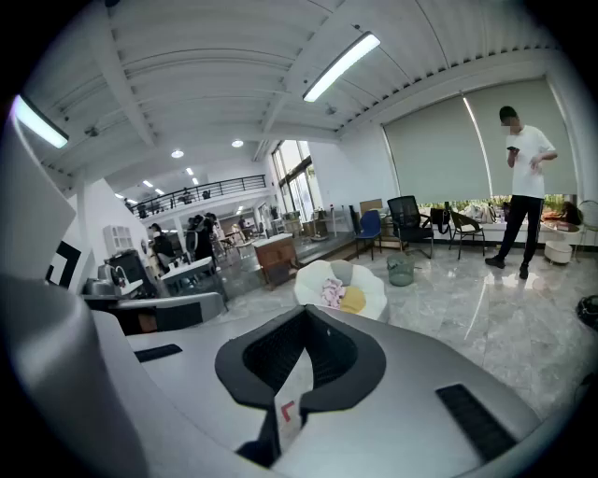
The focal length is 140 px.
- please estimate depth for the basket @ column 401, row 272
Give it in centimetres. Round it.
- Approximately 136 cm
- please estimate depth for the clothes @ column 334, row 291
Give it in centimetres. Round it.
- Approximately 122 cm
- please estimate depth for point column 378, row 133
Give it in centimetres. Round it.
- Approximately 234 cm
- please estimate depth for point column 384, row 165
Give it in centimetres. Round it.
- Approximately 252 cm
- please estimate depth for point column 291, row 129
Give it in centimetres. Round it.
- Approximately 238 cm
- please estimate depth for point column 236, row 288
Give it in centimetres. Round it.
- Approximately 214 cm
